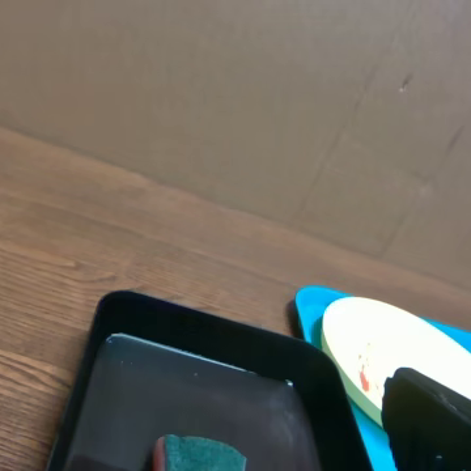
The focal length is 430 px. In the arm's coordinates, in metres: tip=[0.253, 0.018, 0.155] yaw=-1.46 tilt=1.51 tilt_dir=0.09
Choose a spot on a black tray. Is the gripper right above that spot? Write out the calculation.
Black tray: pixel (204, 347)
Spot straight below the gripper: below the image
Offset right in the image: about 0.075 m
Offset up in the image: about 0.183 m
Image right, in the arm's axes = (cos(yaw), sin(yaw)) = (cos(-1.46), sin(-1.46)) = (0.111, -0.994)
Image up, in the arm's axes = (-sin(yaw), cos(yaw)) = (0.994, 0.111)
Move = offset right * image right + offset up * image up = 0.075 * (0.111, -0.994) + 0.183 * (0.994, 0.111) = (0.190, -0.054) m
New position = tip + move = (0.253, 0.018) + (0.190, -0.054) = (0.443, -0.036) m
Length of the move = sqrt(0.190^2 + (-0.054)^2) = 0.198 m
Lined up (within 0.02 m)? 0.198 >= 0.02, so no
